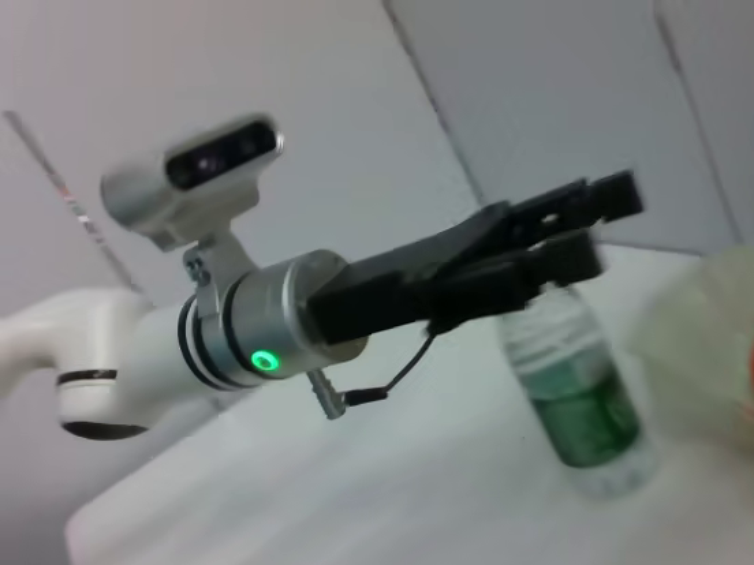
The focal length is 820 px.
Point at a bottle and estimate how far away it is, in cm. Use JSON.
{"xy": [553, 341], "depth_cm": 47.5}
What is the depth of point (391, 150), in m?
0.974
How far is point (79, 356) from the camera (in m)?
0.485
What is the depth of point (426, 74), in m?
0.957
